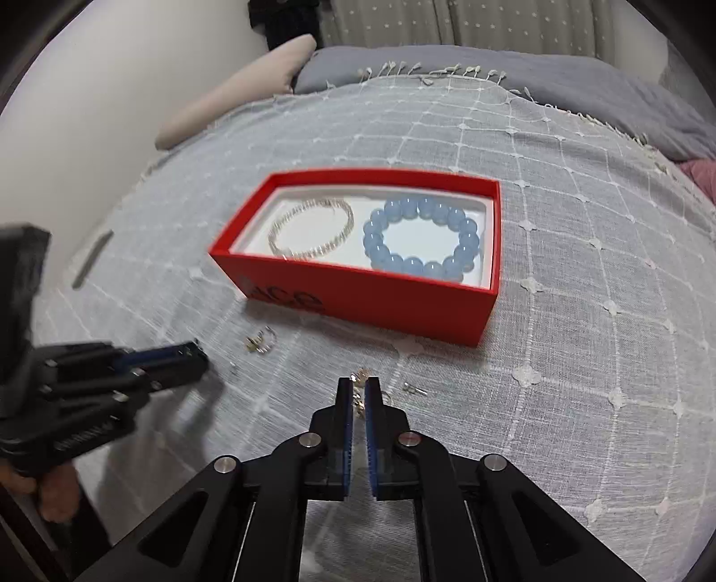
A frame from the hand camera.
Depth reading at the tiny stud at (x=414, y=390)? 148 mm.
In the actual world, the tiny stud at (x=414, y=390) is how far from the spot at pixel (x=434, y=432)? 27 mm.
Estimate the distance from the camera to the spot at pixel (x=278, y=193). 208 mm.
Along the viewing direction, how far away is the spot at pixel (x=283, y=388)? 163 mm.
